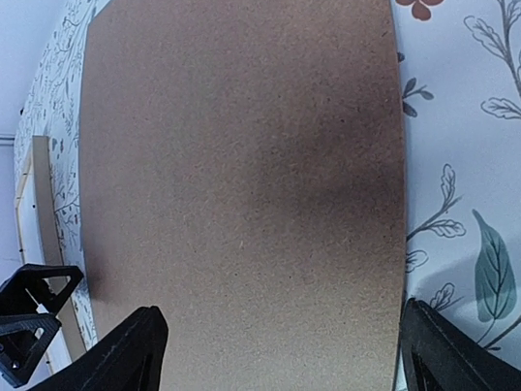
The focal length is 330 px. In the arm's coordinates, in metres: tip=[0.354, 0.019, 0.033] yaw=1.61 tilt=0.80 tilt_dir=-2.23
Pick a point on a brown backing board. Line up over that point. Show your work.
Brown backing board: at (241, 150)
Where the gripper would land: (326, 298)
Error right in the picture ≈ -0.041 m
Error up in the picture ≈ 0.057 m
Picture right, in the arm's axes = (cos(yaw), sin(yaw)) = (cos(1.61), sin(1.61)) = (-0.039, 0.999)
Picture up, in the arm's axes = (-sin(yaw), cos(yaw)) = (-0.999, -0.039)
Move = error right · picture right + error up · picture up = -0.041 · (-0.039, 0.999) + 0.057 · (-0.999, -0.039) = (-0.055, -0.043) m
New position = tip + move = (0.354, 0.019) + (-0.055, -0.043) = (0.299, -0.024) m
Distance to move = √((-0.055)² + (-0.043)²) = 0.070 m
Lined up already (within 0.02 m)? 0.070 ≥ 0.02, so no
